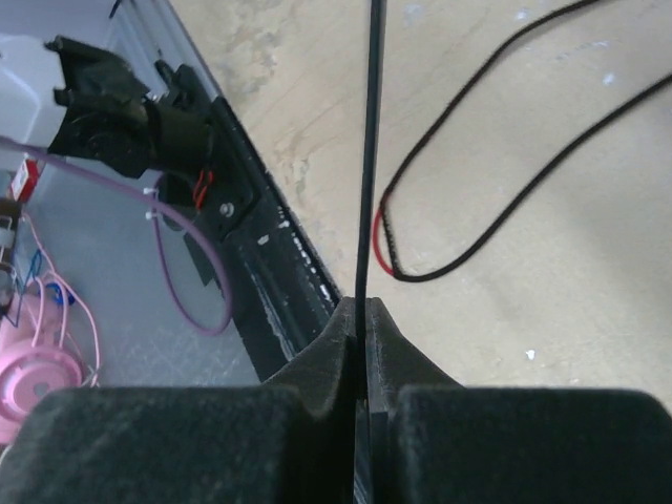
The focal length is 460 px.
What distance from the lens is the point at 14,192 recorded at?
81.5 cm

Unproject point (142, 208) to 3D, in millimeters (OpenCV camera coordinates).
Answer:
(-230, -52, 560)

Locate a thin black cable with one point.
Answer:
(372, 158)

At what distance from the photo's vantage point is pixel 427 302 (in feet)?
1.040

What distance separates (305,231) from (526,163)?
0.192 meters

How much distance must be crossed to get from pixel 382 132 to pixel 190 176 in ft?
0.715

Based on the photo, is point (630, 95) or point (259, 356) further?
point (259, 356)

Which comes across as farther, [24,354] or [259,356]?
[24,354]

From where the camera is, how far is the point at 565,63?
10.31 inches

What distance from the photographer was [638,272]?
234mm

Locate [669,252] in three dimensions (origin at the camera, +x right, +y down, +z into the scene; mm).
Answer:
(175, 0, 225)

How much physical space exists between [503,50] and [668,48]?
9.2 cm

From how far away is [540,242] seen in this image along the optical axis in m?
0.268

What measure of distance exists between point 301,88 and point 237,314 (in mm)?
214

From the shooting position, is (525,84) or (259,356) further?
(259,356)

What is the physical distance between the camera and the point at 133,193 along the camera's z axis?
54.8 centimetres

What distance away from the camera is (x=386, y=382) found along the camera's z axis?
0.253 ft

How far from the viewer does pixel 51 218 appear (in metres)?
0.735
